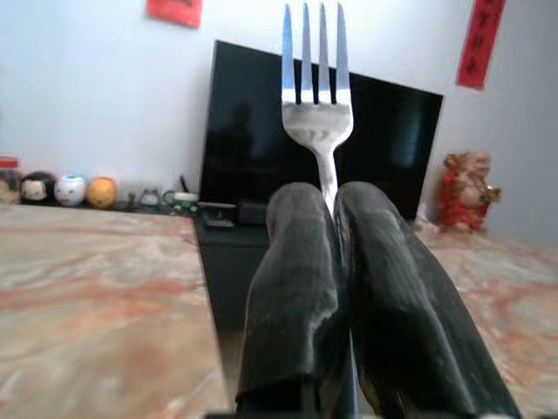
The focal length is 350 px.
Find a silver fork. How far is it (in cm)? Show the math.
Location: (320, 127)
Opposite edges: (282, 108), (351, 108)
Apparent size = 351 - 282 = 69 px
True size ≈ 2.5 cm
Distance from the camera = focal length × true size / apparent size = 350 × 2.5 / 69 = 12.7 cm
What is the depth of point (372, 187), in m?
0.09
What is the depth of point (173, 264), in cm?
50.6
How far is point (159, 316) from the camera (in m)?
0.38
